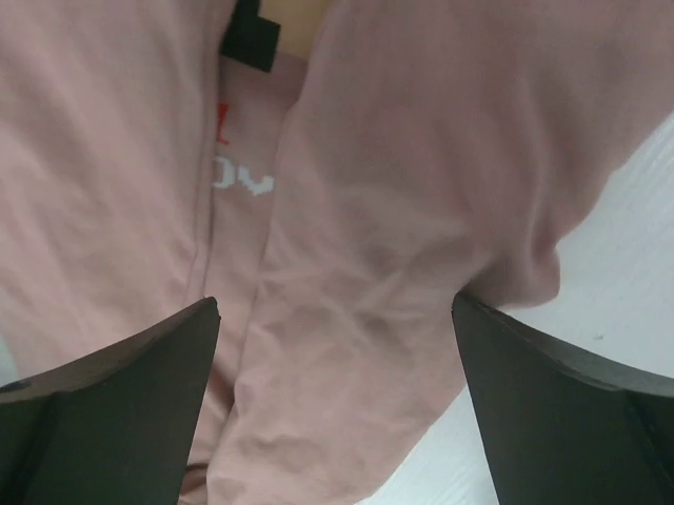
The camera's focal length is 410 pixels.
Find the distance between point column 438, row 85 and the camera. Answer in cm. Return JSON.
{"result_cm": 11.5}
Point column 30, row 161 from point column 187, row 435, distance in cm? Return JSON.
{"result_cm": 11.8}
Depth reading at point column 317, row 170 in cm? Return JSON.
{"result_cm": 13.1}
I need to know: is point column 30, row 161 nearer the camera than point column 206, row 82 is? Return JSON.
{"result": false}
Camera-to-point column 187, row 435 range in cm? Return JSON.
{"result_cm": 11.9}
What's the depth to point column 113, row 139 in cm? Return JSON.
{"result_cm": 14.2}
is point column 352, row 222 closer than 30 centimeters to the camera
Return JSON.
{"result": true}
